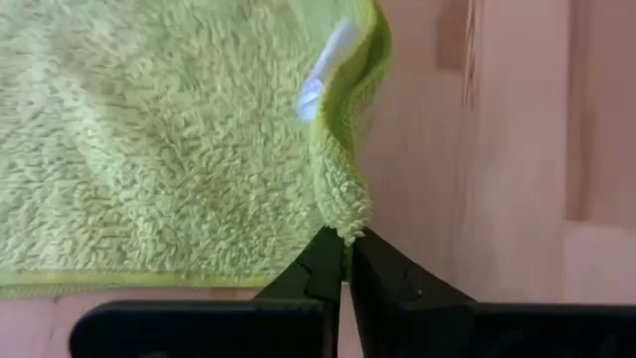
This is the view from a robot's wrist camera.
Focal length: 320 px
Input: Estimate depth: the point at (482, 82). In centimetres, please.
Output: I'd say 13.1cm.
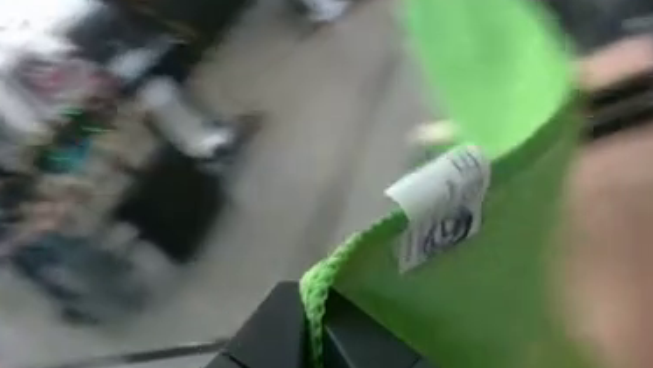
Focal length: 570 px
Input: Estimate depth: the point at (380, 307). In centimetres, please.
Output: I'd say 11.4cm.
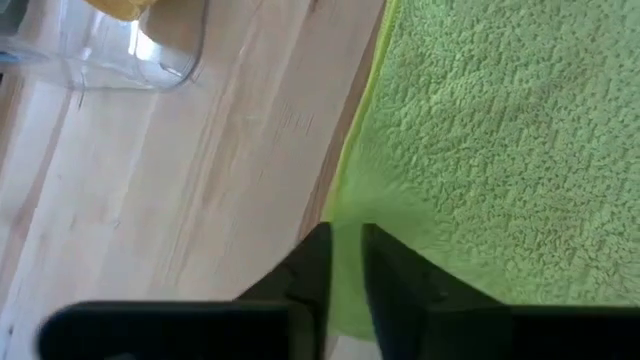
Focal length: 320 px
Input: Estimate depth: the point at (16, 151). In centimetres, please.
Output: I'd say 25.4cm.
